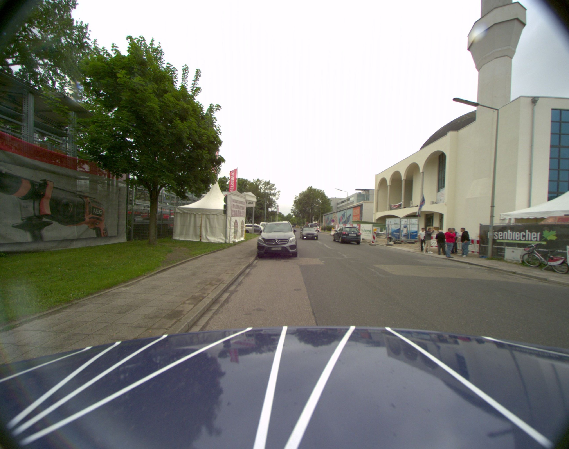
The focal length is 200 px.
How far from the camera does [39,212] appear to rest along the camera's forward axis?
23.5ft

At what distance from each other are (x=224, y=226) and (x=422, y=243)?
47.2 ft

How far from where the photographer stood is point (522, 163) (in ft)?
49.4

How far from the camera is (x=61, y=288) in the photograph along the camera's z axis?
4536 mm

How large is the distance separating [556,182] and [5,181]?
3068 centimetres

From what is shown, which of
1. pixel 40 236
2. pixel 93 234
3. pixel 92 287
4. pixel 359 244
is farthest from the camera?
pixel 359 244

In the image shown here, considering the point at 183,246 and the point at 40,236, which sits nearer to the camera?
the point at 40,236

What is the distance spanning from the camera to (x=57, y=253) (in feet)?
25.4

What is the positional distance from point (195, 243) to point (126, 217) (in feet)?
13.0

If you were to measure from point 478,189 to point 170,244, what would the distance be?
81.4 feet

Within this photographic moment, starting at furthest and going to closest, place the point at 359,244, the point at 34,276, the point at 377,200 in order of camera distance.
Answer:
the point at 377,200, the point at 359,244, the point at 34,276

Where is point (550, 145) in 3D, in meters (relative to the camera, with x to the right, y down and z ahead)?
(19.96, -6.10, 15.08)

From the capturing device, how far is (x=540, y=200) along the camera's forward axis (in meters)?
15.1

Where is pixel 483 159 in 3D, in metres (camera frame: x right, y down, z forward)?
(17.30, -5.87, 17.46)

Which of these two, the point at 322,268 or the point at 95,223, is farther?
the point at 95,223

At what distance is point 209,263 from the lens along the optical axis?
813 centimetres

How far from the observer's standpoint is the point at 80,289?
4420 mm

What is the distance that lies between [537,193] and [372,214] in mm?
28444

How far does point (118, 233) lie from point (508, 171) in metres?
27.3

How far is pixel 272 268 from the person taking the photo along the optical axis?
775 centimetres

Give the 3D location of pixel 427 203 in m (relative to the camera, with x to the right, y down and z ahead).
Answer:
(18.88, -3.15, 26.58)

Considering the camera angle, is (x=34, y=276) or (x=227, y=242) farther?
(x=227, y=242)

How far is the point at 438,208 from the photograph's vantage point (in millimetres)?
22313
